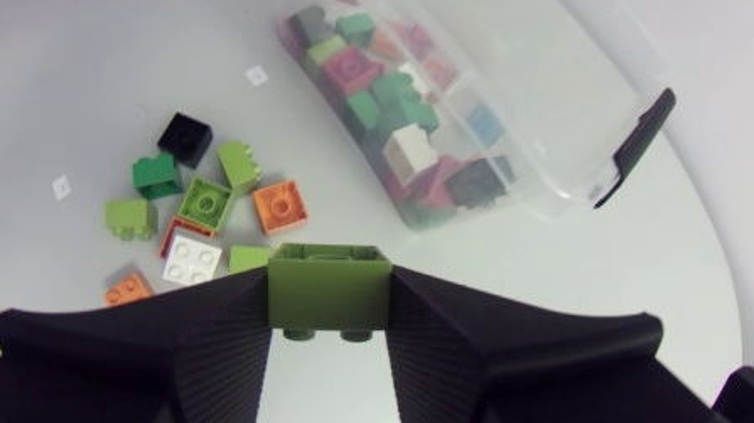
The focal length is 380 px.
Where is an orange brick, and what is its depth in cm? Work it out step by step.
Pixel: (279, 206)
Edges: (273, 185), (287, 228)
Apparent size = sqrt((287 - 273)^2 + (228 - 185)^2) = 45 px
Physical size: about 3.3 cm
Depth = focal length * physical size / apparent size = 380 * 3.3 / 45 = 27.9 cm
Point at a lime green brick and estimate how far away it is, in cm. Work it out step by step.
Pixel: (235, 152)
Edges: (230, 142), (249, 189)
Apparent size = sqrt((249 - 230)^2 + (189 - 142)^2) = 51 px
Physical size: about 3.7 cm
Depth = focal length * physical size / apparent size = 380 * 3.7 / 51 = 27.6 cm
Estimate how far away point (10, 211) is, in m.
0.245
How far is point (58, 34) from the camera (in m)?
0.317
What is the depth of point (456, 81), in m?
0.138
